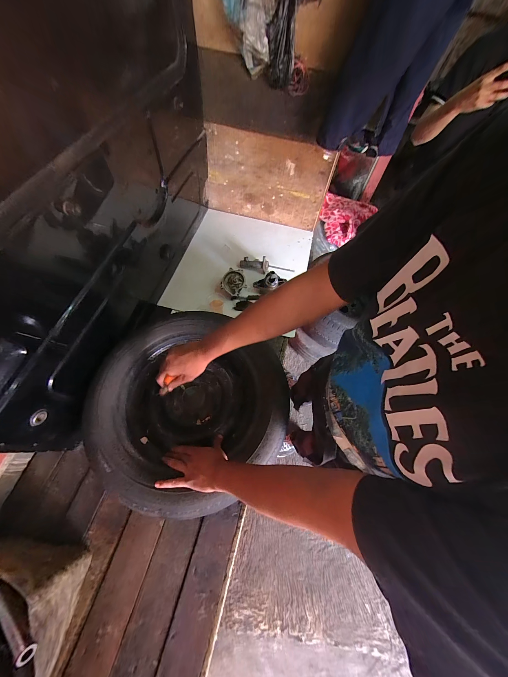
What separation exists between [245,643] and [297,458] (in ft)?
2.569

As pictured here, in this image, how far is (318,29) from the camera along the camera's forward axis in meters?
0.636

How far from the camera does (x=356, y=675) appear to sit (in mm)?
1012

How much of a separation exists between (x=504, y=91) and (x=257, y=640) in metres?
2.275

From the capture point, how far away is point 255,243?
1.135m

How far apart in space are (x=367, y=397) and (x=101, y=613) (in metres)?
0.802

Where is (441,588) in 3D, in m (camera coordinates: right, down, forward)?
(0.133, 0.178, 0.164)

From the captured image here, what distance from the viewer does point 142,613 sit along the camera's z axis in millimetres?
550

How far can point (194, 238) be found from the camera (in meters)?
1.060

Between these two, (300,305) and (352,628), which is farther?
(352,628)

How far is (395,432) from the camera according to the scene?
0.232m

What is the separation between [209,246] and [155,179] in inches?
16.28

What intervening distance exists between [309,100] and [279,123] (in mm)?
141

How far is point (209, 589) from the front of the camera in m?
0.580

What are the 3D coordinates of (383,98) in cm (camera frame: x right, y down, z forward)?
(37.0, -68.6, 65.7)

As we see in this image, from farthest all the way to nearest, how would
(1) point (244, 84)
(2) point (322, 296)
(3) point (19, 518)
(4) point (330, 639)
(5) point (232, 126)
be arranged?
(4) point (330, 639) > (5) point (232, 126) > (1) point (244, 84) > (3) point (19, 518) > (2) point (322, 296)

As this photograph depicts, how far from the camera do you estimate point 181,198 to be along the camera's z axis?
3.602ft

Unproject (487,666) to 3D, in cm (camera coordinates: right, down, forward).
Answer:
(14.3, 20.2, 14.2)

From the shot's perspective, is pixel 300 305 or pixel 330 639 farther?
pixel 330 639

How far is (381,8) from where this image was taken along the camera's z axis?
1.702 ft

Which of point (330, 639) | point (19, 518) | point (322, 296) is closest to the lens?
point (322, 296)

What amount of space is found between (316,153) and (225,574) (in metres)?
1.368

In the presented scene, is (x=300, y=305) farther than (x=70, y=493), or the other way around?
(x=70, y=493)
